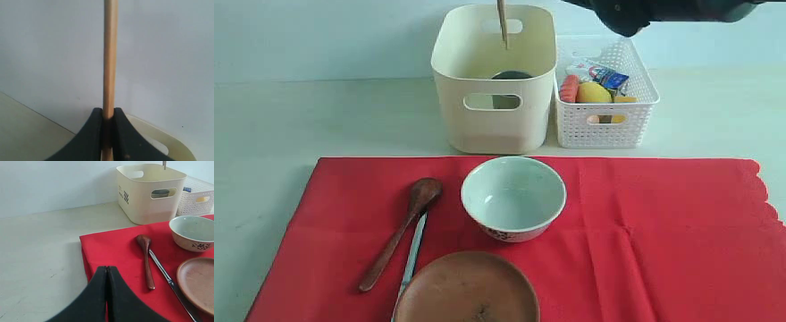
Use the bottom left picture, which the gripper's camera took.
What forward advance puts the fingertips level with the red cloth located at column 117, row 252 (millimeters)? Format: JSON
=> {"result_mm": 273}
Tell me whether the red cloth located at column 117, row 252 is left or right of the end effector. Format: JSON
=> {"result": "right"}
